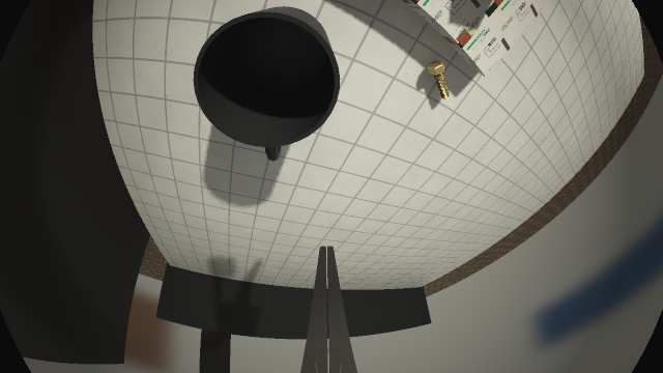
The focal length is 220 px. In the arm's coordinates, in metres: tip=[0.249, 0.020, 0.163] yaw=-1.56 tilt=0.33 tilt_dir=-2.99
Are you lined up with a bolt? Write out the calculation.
Bolt: pixel (437, 72)
Where the gripper would land: (318, 122)
Gap right in the image ≈ 0.115 m
Gap up in the image ≈ 0.072 m
Image right, in the arm's axes = (cos(yaw), sin(yaw)) = (cos(-1.56), sin(-1.56)) = (0.011, -1.000)
Image up, in the arm's axes = (-sin(yaw), cos(yaw)) = (1.000, 0.011)
Move = gap right * image right + gap up * image up = 0.115 * (0.011, -1.000) + 0.072 * (1.000, 0.011) = (0.073, -0.114) m
Goal = tip + move = (0.249, 0.020) + (0.073, -0.114) = (0.322, -0.094) m
Distance to move = sqrt(0.073^2 + (-0.114)^2) = 0.135 m
Lined up (within 0.02 m)? 0.135 >= 0.02, so no
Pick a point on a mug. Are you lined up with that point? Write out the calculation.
Mug: pixel (267, 78)
Where the gripper would land: (318, 122)
Gap right in the image ≈ -0.047 m
Gap up in the image ≈ 0.058 m
Image right, in the arm's axes = (cos(yaw), sin(yaw)) = (cos(-1.56), sin(-1.56)) = (0.011, -1.000)
Image up, in the arm's axes = (-sin(yaw), cos(yaw)) = (1.000, 0.011)
Move = gap right * image right + gap up * image up = -0.047 * (0.011, -1.000) + 0.058 * (1.000, 0.011) = (0.057, 0.048) m
Goal = tip + move = (0.249, 0.020) + (0.057, 0.048) = (0.306, 0.068) m
Distance to move = sqrt(0.057^2 + 0.048^2) = 0.075 m
Lined up (within 0.02 m)? 0.075 >= 0.02, so no
